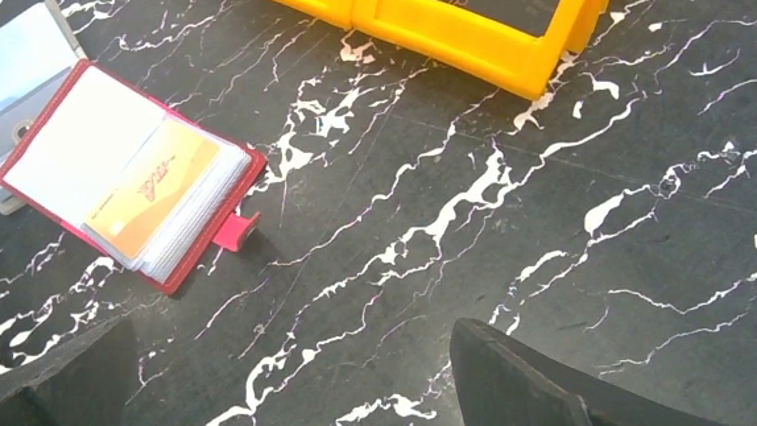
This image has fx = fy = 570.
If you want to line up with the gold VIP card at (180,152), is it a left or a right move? Left.
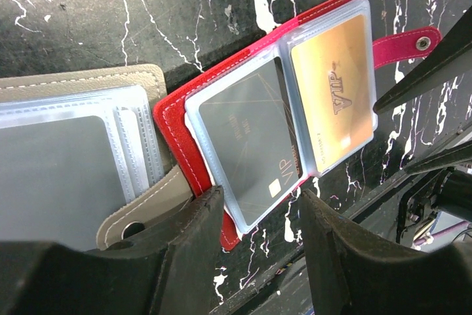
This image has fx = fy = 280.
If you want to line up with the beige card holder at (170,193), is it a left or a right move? Left.
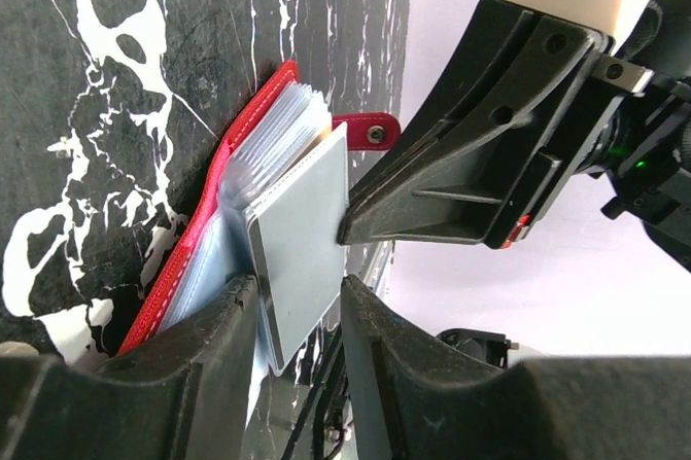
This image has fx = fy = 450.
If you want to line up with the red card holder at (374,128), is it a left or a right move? Right.
